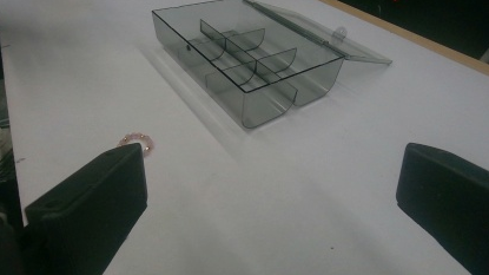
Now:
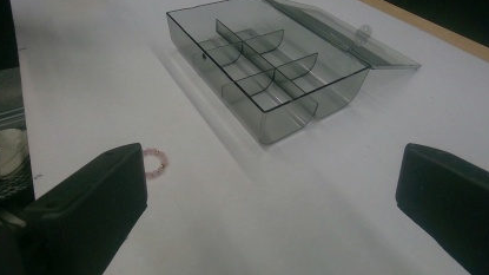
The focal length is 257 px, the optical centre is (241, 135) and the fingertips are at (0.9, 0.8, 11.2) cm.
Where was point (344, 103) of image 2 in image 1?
[322, 92]
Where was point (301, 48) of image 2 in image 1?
[281, 47]
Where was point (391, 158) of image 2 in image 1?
[369, 141]
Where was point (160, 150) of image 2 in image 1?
[145, 135]
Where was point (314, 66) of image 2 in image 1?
[293, 61]
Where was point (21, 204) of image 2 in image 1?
[2, 196]
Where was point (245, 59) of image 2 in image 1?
[228, 55]
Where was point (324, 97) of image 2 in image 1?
[302, 85]
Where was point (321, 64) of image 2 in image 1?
[300, 60]
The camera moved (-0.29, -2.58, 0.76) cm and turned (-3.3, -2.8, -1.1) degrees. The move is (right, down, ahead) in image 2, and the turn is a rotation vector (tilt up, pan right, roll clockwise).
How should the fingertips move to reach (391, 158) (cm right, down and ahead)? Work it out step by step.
In image 1: (369, 141)
Lens distortion: small
Without the rotation = (369, 141) rotated by (3.3, 2.8, 1.1) degrees = (385, 129)
Shift in y = 129 − 158 = -29 px
Pixels from centre = 129 − 135 = -6 px
Depth = (focal length × move down − pixels from centre × move ahead) / shift = (257 × (-2.58) − (-6) × 0.76) / (-29) = (-663.06 − (-4.56)) / (-29) = -658.5 / (-29) = 22.7 cm
Right of the camera ≈ 13.4 cm
Down from the camera ≈ 2.1 cm
From the fingertips = (right, down, depth) − fingertips = (13.4, 2.1, 22.7) − (0.9, 0.8, 11.2) = (12.5, 1.3, 11.5) cm
Between the fingers? no
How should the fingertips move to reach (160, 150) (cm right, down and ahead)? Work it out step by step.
In image 1: (145, 135)
Lens distortion: small
Without the rotation = (145, 135) rotated by (3.3, 2.8, 1.1) degrees = (159, 119)
Shift in y = 119 − 150 = -31 px
Pixels from centre = 119 − 135 = -16 px
Depth = (focal length × move down − pixels from centre × move ahead) / shift = (257 × (-2.58) − (-16) × 0.76) / (-31) = (-663.06 − (-12.16)) / (-31) = -650.9 / (-31) = 21.0 cm
Right of the camera = (x − centre x) × depth / focal length = (160 − 241) × 21.0 / 257 = -6.6 cm
Down from the camera = (y − centre y) × depth / focal length = (150 − 135) × 21.0 / 257 = 1.2 cm
From the fingertips = (right, down, depth) − fingertips = (-6.6, 1.2, 21.0) − (0.9, 0.8, 11.2) = (-7.5, 0.4, 9.8) cm
Between the fingers? no
